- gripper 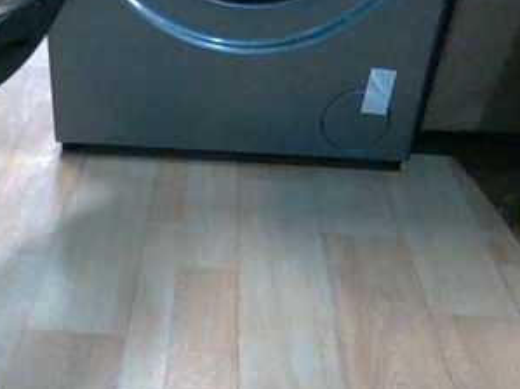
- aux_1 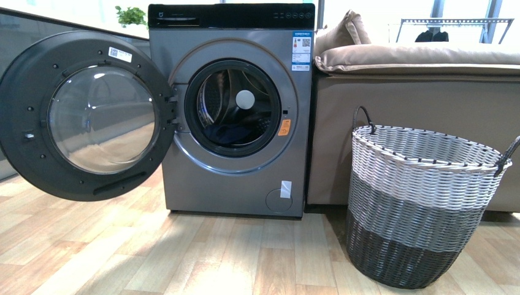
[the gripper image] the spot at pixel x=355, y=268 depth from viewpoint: 100.6 cm
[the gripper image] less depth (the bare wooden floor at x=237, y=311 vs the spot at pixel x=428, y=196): the bare wooden floor at x=237, y=311
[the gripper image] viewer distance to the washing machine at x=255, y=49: 107.4 cm
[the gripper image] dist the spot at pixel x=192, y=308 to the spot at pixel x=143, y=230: 17.8 cm
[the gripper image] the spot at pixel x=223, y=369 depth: 82.1 cm
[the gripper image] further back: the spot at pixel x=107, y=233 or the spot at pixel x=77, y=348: the spot at pixel x=107, y=233
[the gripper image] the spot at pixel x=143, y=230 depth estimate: 102.5 cm
